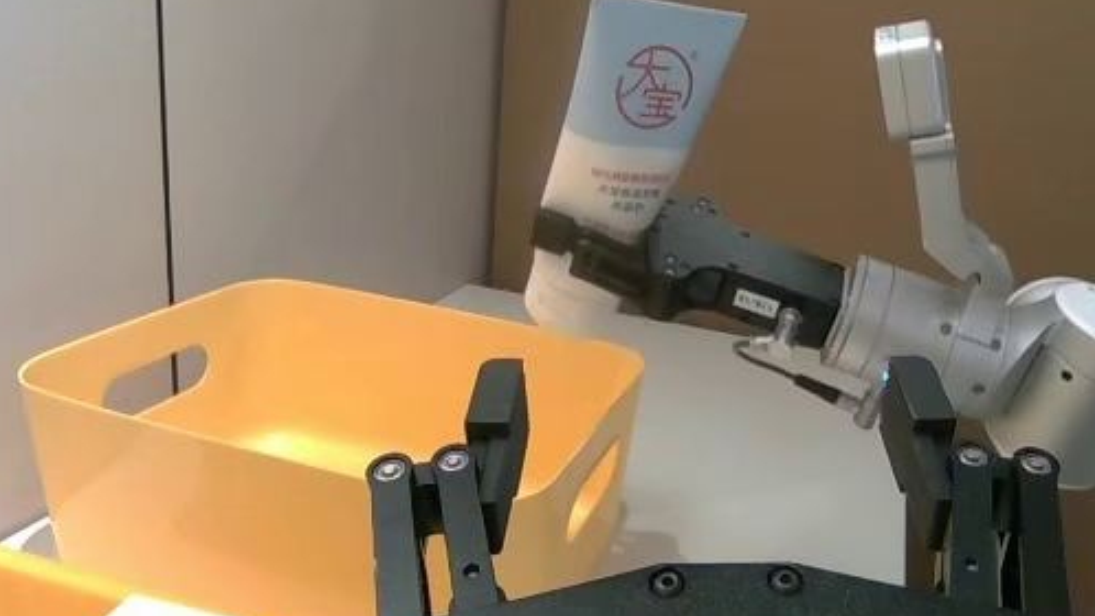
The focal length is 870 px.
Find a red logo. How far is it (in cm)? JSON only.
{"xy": [651, 93], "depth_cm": 37.7}
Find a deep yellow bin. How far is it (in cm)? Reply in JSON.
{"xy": [218, 500], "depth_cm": 40.2}
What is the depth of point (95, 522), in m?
0.43
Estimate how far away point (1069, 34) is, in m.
0.77
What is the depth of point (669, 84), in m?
0.38
